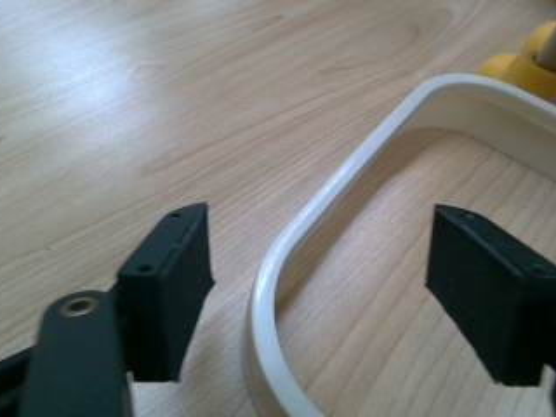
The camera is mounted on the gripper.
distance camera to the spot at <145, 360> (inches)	2.9
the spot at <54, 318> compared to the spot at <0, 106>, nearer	spot at <54, 318>
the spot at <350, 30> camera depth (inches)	9.7
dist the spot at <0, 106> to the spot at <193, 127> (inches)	3.4
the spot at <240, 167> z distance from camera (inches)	6.6
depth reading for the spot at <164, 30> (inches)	8.8
